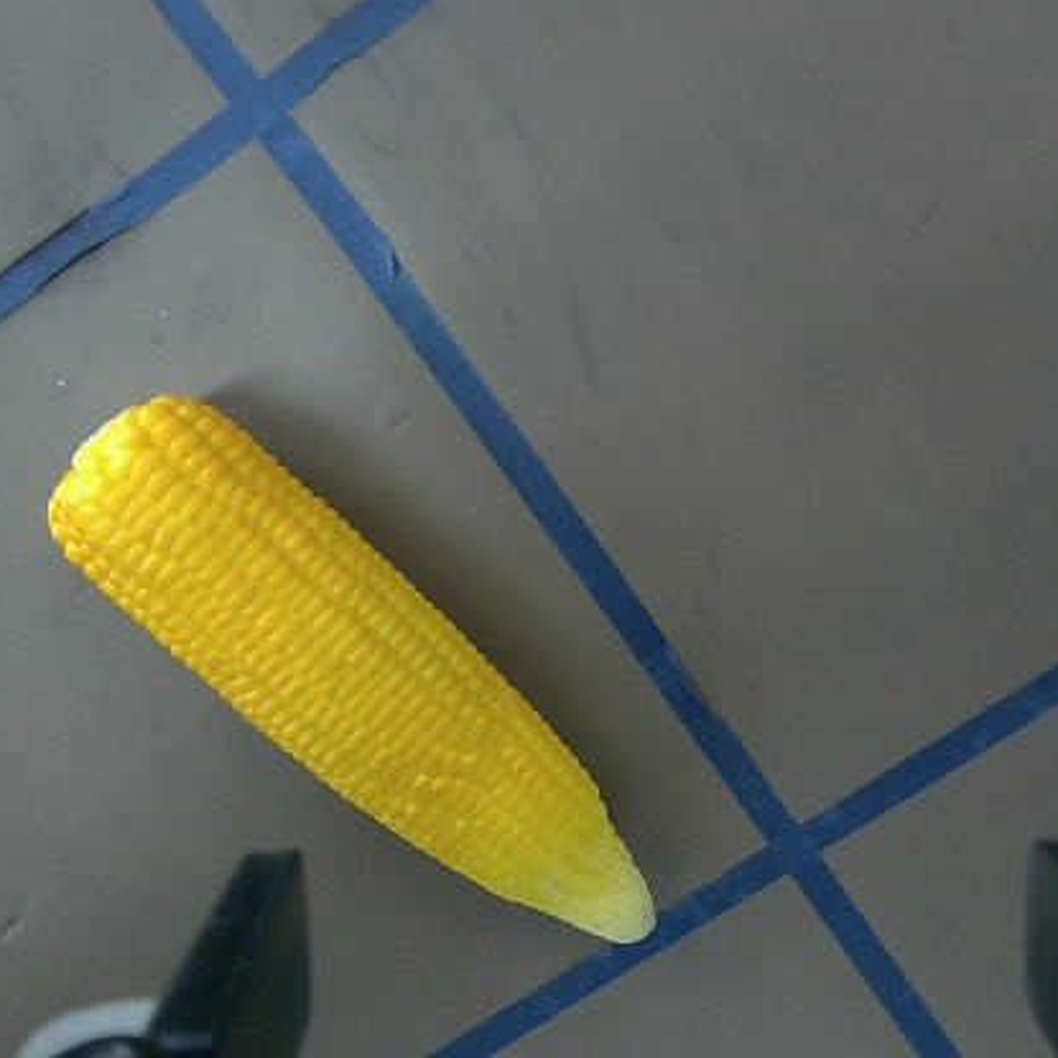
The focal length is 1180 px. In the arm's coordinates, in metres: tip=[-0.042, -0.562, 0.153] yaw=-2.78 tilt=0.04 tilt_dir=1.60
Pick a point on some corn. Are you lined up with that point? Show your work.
Corn: at (177, 511)
Going straight down, the gripper lands at: (619, 586)
Gap right in the picture ≈ -0.100 m
Gap up in the picture ≈ 0.029 m
Picture right, in the arm's axes = (cos(yaw), sin(yaw)) = (cos(-2.78), sin(-2.78)) = (-0.935, -0.354)
Picture up, in the arm's axes = (-sin(yaw), cos(yaw)) = (0.354, -0.935)
Move = gap right * picture right + gap up * picture up = -0.100 * (-0.935, -0.354) + 0.029 * (0.354, -0.935) = (0.104, 0.008) m
Target = tip + move = (-0.042, -0.562) + (0.104, 0.008) = (0.062, -0.554) m
Distance to move = sqrt(0.104^2 + 0.008^2) = 0.104 m
Lined up (within 0.02 m)? 0.104 >= 0.02, so no
